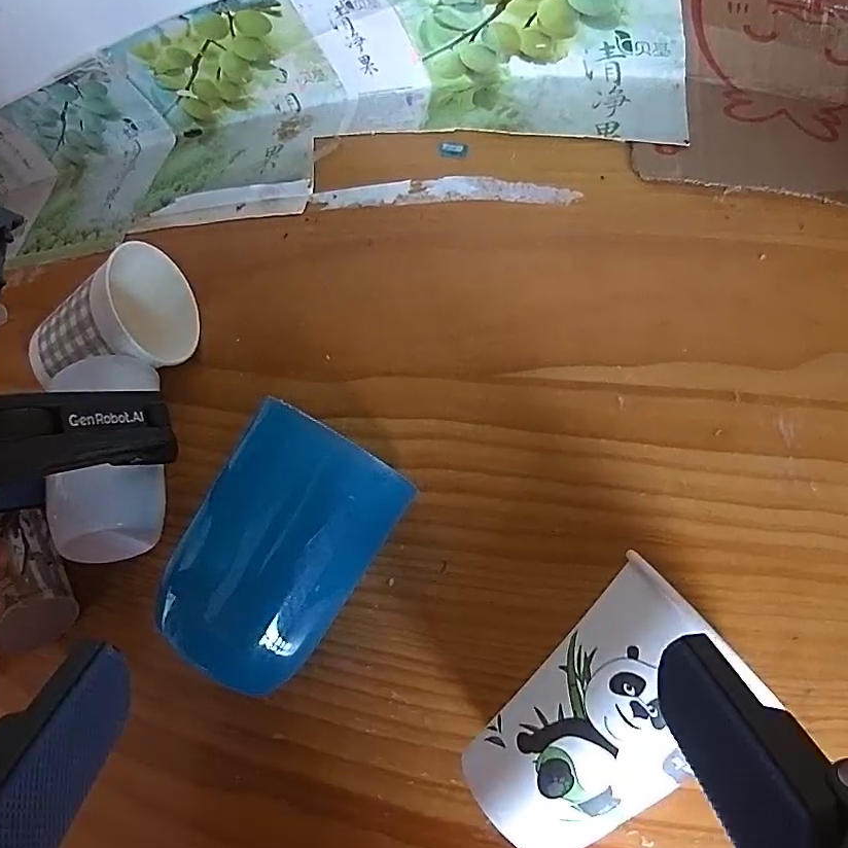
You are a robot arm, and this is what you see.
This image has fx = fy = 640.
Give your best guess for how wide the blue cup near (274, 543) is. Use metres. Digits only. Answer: 0.065
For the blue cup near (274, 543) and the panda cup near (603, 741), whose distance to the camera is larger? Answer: blue cup
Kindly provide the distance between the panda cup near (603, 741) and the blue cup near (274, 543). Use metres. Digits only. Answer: 0.126
